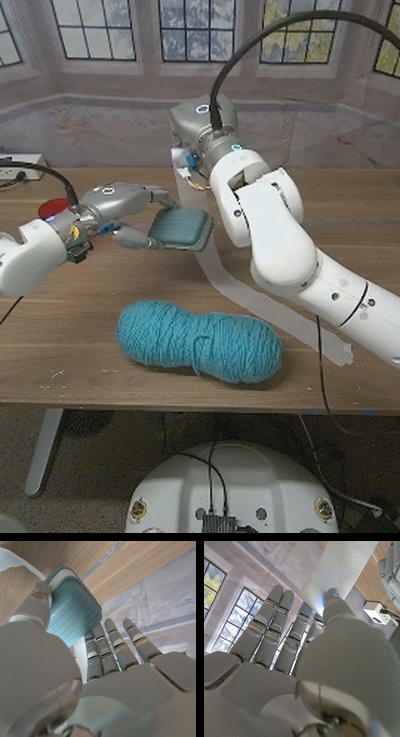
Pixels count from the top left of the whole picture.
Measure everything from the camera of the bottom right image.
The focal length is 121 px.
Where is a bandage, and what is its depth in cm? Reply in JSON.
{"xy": [341, 565], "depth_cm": 11.4}
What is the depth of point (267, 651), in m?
0.11
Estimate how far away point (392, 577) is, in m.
0.13
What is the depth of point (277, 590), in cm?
13.1
